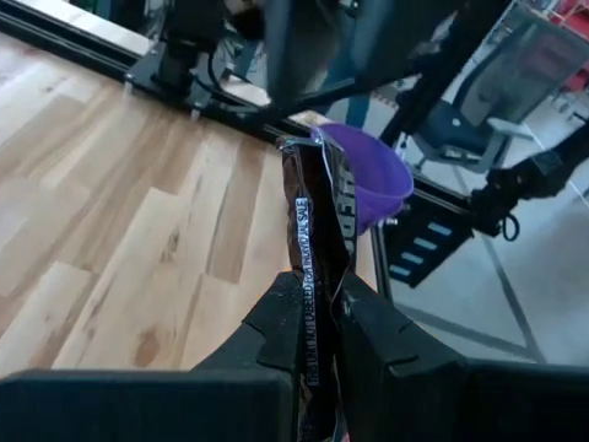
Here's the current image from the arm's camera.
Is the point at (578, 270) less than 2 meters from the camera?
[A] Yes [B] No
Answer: B
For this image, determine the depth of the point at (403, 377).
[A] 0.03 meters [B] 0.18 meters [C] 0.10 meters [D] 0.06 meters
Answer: D
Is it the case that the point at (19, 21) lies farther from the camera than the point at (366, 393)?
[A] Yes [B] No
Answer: A
